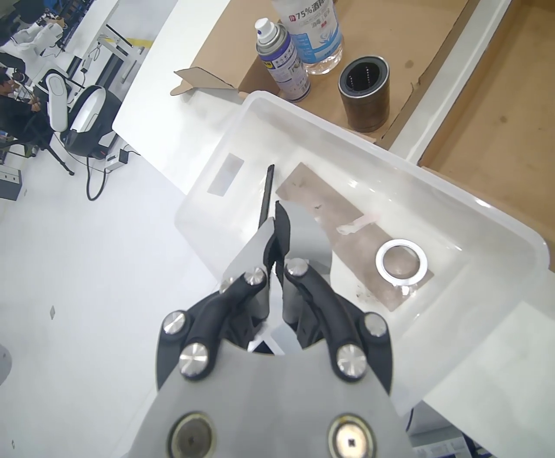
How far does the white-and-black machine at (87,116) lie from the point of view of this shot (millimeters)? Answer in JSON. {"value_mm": 1851}
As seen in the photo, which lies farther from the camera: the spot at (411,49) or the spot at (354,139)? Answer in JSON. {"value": "spot at (411,49)"}
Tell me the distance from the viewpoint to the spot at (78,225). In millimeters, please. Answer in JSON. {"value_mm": 2147}
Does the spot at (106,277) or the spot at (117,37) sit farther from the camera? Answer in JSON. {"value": "spot at (117,37)"}
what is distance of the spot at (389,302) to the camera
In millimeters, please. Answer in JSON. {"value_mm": 229}
